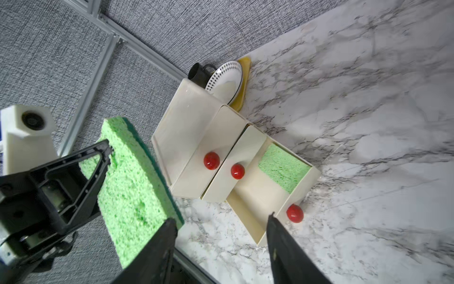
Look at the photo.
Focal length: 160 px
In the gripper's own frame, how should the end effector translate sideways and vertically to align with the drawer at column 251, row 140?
Right by 0.060 metres, then down by 0.064 metres
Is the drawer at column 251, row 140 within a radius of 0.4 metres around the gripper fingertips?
Yes
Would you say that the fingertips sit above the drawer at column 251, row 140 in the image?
No
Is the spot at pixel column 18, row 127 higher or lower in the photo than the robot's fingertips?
Higher
